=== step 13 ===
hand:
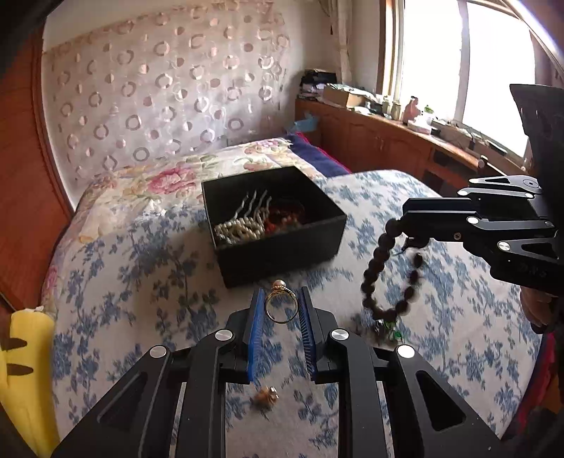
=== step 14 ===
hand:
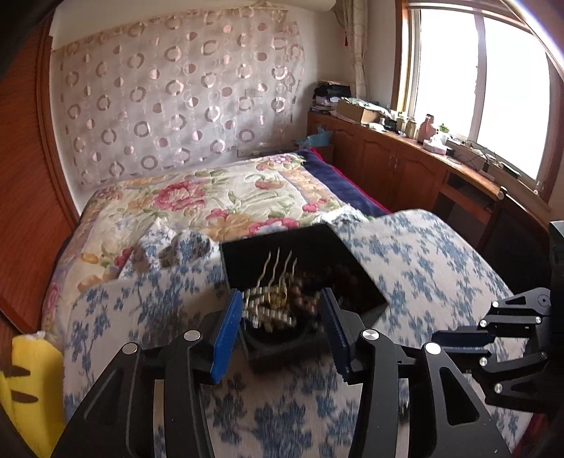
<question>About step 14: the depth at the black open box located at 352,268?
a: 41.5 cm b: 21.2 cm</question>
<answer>b</answer>
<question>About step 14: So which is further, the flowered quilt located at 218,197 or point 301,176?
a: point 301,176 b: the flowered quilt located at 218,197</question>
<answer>a</answer>
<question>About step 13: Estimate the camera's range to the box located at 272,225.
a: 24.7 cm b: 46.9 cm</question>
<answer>a</answer>
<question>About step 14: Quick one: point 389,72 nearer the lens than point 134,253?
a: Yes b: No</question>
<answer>b</answer>
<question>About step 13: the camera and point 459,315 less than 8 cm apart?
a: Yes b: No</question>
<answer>b</answer>
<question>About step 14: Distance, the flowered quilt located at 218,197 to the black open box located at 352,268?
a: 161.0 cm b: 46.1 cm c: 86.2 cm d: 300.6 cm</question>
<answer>c</answer>
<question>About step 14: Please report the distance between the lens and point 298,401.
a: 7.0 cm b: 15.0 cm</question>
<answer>b</answer>
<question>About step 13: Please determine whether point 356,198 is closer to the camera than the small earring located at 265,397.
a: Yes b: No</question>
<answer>b</answer>
